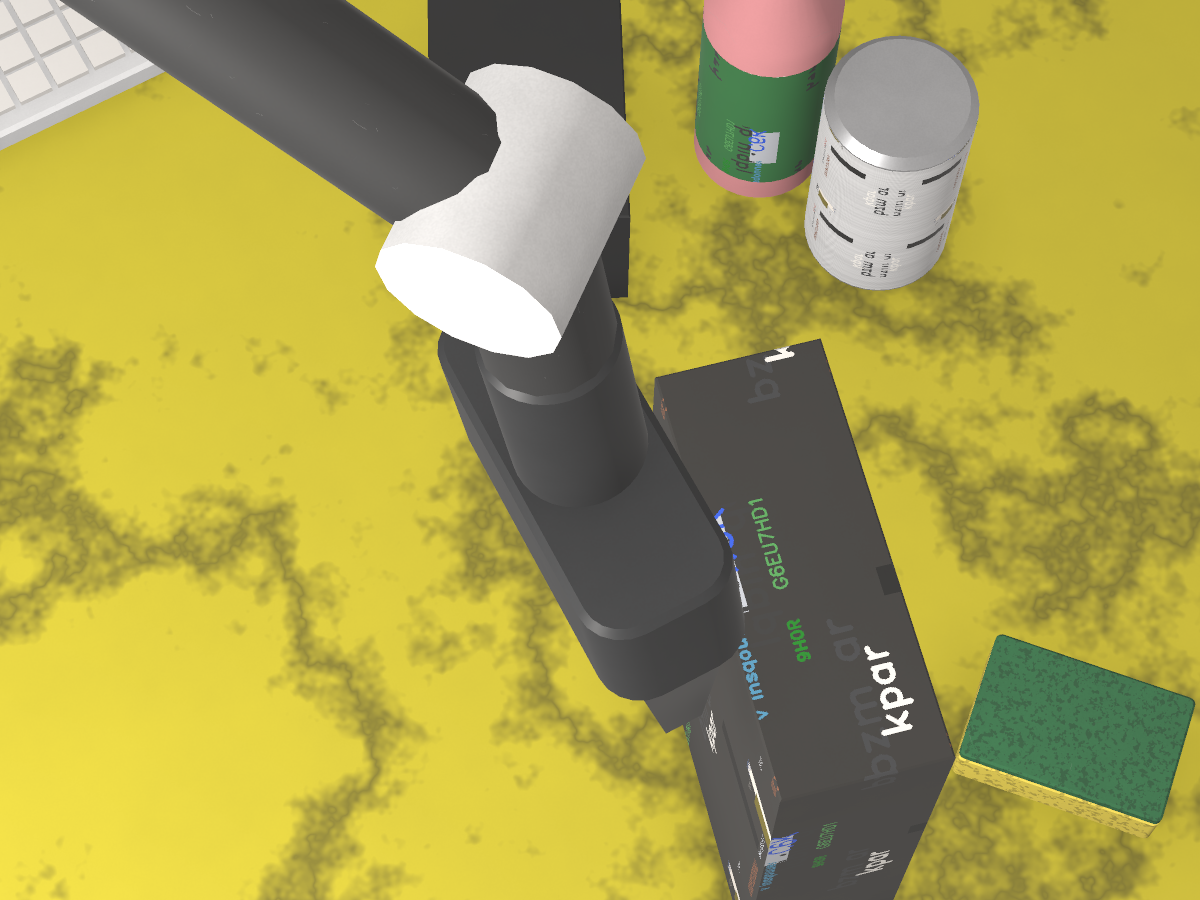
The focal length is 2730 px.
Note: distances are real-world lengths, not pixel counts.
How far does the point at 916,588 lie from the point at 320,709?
0.266m

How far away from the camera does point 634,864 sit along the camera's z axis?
45.40 inches

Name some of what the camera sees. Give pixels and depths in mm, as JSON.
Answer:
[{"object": "sponge", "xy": [1074, 736], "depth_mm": 1145}]

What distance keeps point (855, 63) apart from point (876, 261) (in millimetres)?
103

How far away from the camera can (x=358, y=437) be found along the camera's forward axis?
1.229 metres

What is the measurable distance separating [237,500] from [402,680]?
11.3 cm

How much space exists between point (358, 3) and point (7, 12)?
0.545ft

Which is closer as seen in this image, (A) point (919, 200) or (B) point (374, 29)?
(B) point (374, 29)

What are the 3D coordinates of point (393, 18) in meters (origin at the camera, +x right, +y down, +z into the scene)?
(-0.099, -0.208, 1.314)

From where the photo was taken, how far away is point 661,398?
3.261ft

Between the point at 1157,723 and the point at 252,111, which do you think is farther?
the point at 1157,723

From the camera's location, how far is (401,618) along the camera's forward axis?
1195 millimetres

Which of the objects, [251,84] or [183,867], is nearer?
[251,84]

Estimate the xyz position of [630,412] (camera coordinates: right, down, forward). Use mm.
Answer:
(9, -11, 820)

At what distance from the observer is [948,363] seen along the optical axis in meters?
1.244

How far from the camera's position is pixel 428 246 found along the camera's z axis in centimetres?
69.6

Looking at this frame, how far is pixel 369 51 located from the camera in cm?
69.1

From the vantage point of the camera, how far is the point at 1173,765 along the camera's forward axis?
44.88 inches
